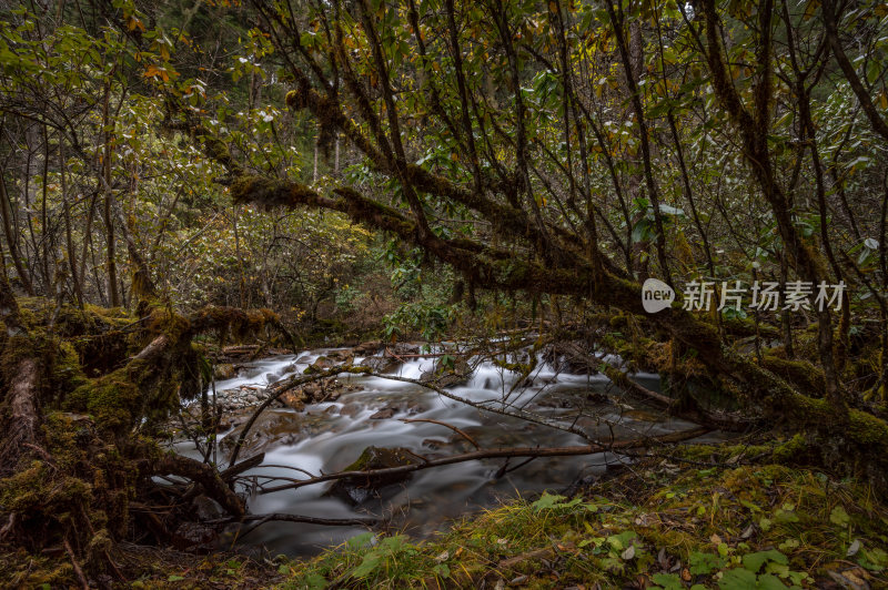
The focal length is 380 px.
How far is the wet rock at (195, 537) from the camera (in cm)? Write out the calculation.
Opposite edges: (173, 534), (216, 534)
Real size: about 36.5 cm
Size in the image = 216 - 173 = 43 px
Distance from the camera = focal length * real size / size in the image = 380 * 36.5 / 43 = 322.6 cm
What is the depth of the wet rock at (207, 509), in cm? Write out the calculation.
Opposite edges: (194, 510), (223, 510)
Real size: about 26.5 cm
Size in the image = 223 - 194 = 29 px
Distance from the camera = focal length * real size / size in the image = 380 * 26.5 / 29 = 347.2 cm
